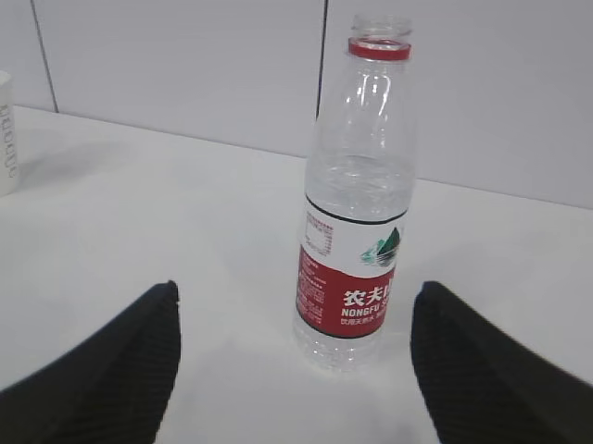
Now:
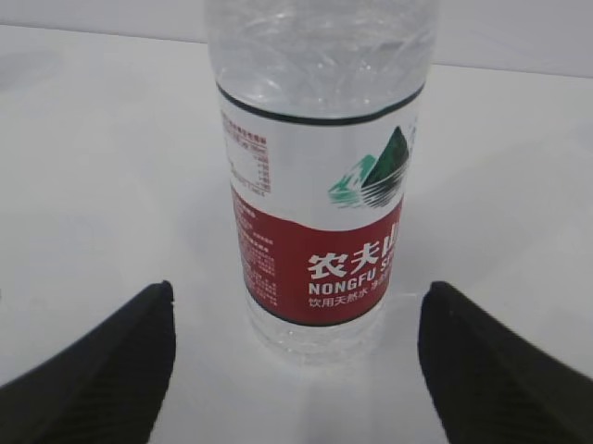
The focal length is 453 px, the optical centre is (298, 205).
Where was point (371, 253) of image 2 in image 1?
[377, 294]
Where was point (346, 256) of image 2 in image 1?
[364, 293]
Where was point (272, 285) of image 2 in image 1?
[320, 309]
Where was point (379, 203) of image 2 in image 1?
[384, 264]
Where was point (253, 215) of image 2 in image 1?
[316, 267]
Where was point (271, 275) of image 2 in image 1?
[320, 303]
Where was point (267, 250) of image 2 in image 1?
[321, 287]
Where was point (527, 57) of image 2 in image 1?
[485, 180]
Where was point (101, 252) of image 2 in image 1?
[189, 293]
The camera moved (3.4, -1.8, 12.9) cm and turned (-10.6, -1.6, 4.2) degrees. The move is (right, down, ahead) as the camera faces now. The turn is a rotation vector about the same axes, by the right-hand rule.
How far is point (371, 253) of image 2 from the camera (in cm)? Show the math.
In image 1: (377, 294)
Lens distortion: small
Corrected for the turn = (377, 294) rotated by (10.6, 1.6, -4.2) degrees = (392, 203)
Disparity in y = 203 - 253 = -50 px
Pixels from centre = 203 - 205 = -2 px
Depth = (focal length × move down - pixels from centre × move ahead) / disparity = (453 × (-1.8) - (-2) × 12.9) / (-50) = (-815.4 - (-25.8)) / (-50) = -789.6 / (-50) = 15.8 cm
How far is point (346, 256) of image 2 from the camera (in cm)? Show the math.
In image 1: (364, 293)
Lens distortion: small
Corrected for the turn = (364, 293) rotated by (10.6, 1.6, -4.2) degrees = (379, 203)
Disparity in y = 203 - 256 = -53 px
Pixels from centre = 203 - 205 = -2 px
Depth = (focal length × move down - pixels from centre × move ahead) / disparity = (453 × (-1.8) - (-2) × 12.9) / (-53) = (-815.4 - (-25.8)) / (-53) = -789.6 / (-53) = 14.9 cm
